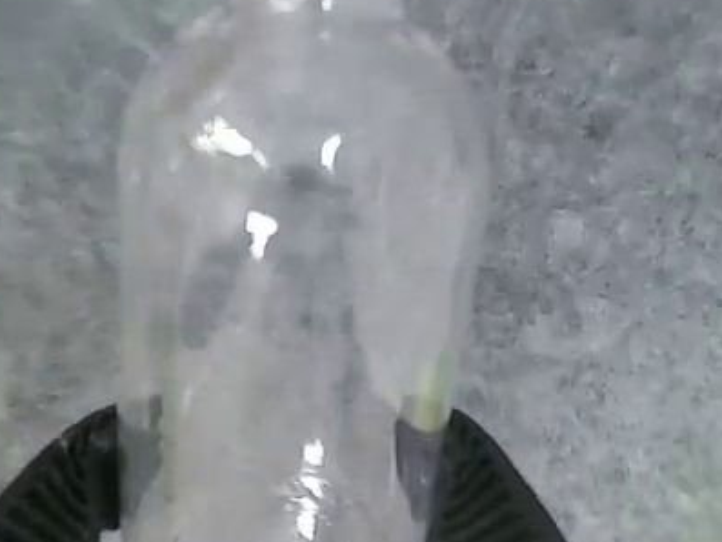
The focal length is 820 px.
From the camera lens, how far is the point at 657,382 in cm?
19.6

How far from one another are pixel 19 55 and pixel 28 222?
32mm

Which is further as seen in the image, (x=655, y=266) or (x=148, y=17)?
(x=655, y=266)

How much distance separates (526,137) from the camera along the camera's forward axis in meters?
0.173

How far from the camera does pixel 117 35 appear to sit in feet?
0.504

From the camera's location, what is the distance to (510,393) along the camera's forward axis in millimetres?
190

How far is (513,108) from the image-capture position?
171mm

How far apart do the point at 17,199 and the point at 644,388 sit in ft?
0.475

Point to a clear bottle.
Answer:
[295,220]

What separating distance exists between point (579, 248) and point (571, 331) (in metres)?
0.020

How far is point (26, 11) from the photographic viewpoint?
0.149 meters

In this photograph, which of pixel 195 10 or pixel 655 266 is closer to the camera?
pixel 195 10

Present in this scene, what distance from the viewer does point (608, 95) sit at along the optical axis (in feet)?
0.569

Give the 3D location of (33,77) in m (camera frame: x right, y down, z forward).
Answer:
(-0.062, -0.037, 0.153)

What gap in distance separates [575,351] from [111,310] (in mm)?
103

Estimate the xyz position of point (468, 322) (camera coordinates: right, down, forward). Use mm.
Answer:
(24, 11, 182)

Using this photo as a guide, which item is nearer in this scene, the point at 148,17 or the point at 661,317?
the point at 148,17

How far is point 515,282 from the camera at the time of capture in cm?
18.2
